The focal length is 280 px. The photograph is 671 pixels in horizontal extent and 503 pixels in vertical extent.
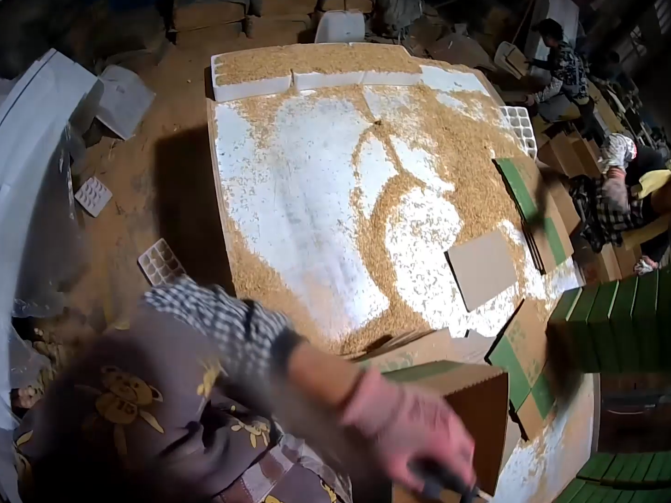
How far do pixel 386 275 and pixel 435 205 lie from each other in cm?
26.5

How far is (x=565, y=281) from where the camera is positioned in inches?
32.10

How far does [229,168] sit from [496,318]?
843mm

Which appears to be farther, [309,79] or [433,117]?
[433,117]

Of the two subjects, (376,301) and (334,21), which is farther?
(334,21)

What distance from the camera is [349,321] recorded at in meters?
0.626

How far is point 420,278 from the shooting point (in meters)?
0.693

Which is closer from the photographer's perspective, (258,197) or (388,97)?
(258,197)

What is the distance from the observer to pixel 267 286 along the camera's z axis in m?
0.595

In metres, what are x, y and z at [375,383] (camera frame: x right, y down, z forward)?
(0.035, 0.114, 0.225)

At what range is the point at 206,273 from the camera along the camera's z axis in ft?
3.768

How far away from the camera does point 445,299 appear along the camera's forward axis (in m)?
0.692

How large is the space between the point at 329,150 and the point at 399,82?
1.395 feet

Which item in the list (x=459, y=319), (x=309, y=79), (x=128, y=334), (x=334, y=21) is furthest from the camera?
(x=334, y=21)

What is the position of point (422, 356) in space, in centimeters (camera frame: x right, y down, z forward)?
(16.8, 20.1, 49.9)

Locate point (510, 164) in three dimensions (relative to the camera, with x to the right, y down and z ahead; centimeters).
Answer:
(65.2, -31.5, 86.8)

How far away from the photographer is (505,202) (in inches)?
32.31

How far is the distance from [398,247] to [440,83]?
2.540ft

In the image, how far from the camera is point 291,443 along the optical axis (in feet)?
0.740

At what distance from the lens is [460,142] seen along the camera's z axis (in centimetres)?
84.1

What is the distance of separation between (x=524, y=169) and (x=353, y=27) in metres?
1.494

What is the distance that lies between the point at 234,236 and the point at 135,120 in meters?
1.446

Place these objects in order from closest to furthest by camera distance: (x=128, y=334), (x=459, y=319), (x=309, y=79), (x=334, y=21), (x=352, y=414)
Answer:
(x=128, y=334), (x=352, y=414), (x=459, y=319), (x=309, y=79), (x=334, y=21)
